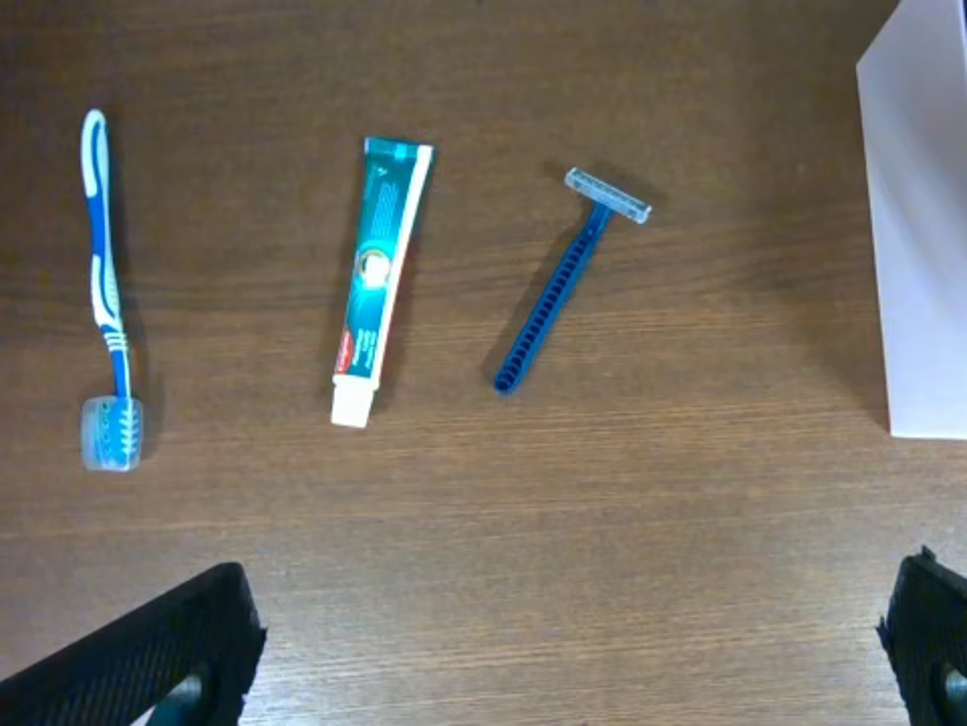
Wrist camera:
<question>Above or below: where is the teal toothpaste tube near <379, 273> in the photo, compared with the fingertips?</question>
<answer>Above.</answer>
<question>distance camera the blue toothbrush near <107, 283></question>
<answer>32.9 centimeters.</answer>
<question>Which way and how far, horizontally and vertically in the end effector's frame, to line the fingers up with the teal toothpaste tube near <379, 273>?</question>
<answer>Left: 9.4 centimeters, down: 2.7 centimeters.</answer>
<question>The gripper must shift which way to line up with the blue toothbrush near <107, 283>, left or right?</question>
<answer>Left.</answer>
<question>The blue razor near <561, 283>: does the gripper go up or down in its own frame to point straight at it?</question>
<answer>Down.</answer>
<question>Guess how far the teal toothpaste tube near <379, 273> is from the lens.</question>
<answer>31.4 centimeters.</answer>
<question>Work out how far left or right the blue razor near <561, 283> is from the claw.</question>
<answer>Left: 0.7 centimeters.</answer>
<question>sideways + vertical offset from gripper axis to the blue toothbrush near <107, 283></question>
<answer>Left: 23.8 centimeters, down: 3.6 centimeters.</answer>
